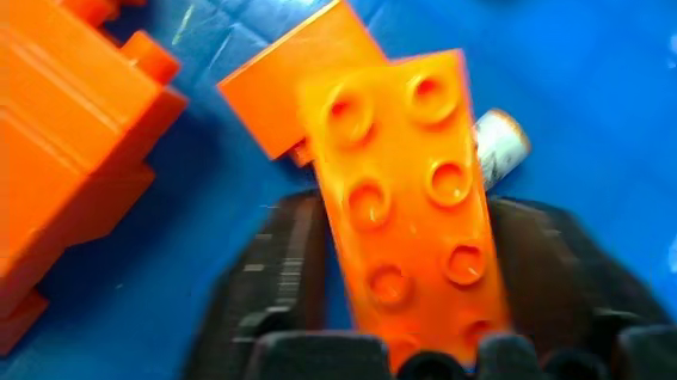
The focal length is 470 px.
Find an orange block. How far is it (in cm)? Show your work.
Position in the image: (388, 128)
Edges: (332, 230), (485, 202)
Size in pixels = √((485 − 332)² + (230 − 202)²) = 156 px
Actual size ≈ 2.9 cm
Distance from the camera = focal length × actual size / size in pixels = 470 × 2.9 / 156 = 8.7 cm
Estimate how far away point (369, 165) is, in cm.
8.7
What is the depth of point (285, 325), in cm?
6.1
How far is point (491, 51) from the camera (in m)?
0.108
